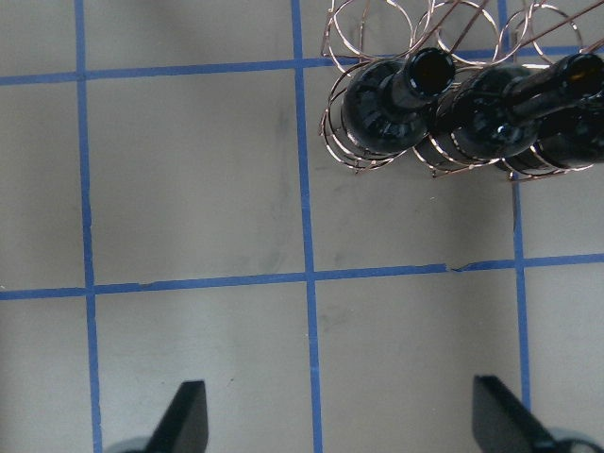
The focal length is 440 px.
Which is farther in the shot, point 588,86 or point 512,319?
point 512,319

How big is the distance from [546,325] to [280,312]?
0.981 ft

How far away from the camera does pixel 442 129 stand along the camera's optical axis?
1.196 ft

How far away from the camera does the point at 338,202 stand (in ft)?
1.594

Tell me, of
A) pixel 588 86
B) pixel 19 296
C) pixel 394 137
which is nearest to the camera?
pixel 588 86

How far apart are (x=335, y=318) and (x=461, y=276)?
148 mm

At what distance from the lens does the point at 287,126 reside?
0.485 meters

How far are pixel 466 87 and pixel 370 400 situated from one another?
0.341m

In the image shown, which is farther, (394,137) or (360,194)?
(360,194)

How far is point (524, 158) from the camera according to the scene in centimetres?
41.0

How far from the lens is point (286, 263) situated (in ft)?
1.590

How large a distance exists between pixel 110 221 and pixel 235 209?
13.8cm

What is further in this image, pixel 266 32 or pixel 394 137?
pixel 266 32

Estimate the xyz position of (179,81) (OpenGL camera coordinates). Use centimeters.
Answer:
(-14.2, 15.8, -48.4)

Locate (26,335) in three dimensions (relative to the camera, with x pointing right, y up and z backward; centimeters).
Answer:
(-31.0, -12.4, -48.0)

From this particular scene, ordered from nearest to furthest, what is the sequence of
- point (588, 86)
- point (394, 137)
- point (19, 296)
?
1. point (588, 86)
2. point (394, 137)
3. point (19, 296)

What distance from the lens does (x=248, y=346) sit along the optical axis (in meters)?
0.484

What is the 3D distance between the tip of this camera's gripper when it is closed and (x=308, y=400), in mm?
353

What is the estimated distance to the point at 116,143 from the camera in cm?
48.2

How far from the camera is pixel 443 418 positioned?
487mm

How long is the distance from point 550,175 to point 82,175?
491 mm

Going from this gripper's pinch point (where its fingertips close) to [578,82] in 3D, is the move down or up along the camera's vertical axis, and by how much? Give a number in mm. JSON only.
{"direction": "up", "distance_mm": 139}

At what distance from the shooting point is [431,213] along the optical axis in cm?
48.7

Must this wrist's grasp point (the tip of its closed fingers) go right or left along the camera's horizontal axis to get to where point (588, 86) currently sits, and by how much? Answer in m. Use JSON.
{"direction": "right", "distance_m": 0.145}

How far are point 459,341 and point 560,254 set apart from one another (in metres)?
0.150

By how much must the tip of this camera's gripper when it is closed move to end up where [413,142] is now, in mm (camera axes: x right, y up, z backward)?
(71, 123, -175)

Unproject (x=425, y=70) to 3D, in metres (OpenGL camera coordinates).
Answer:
(0.063, 0.083, -0.235)
